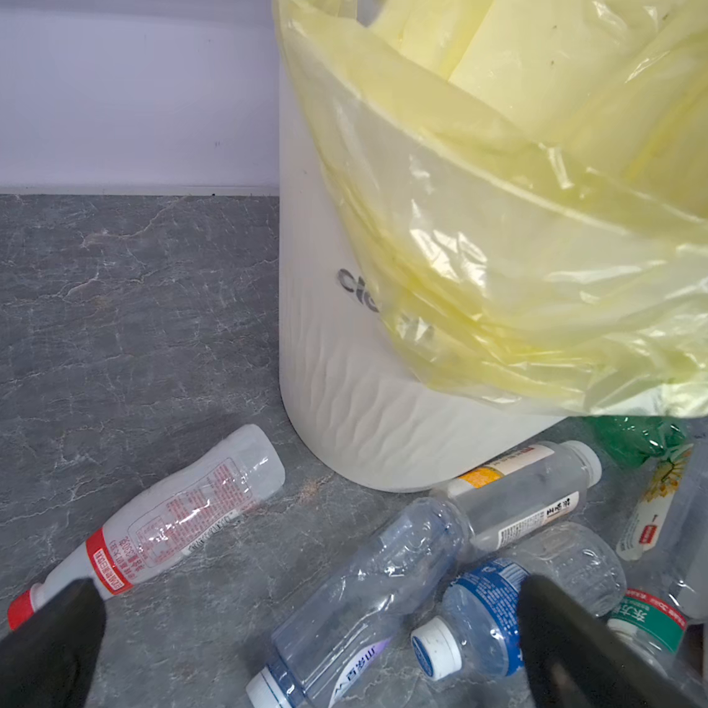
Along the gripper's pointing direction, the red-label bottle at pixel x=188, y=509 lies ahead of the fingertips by 16.4 centimetres.
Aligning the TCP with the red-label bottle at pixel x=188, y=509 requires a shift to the left.
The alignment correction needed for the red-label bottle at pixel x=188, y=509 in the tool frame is 7.7 centimetres left and 13.1 centimetres down.
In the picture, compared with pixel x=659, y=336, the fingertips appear lower.
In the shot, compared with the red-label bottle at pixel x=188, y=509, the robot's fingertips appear lower.
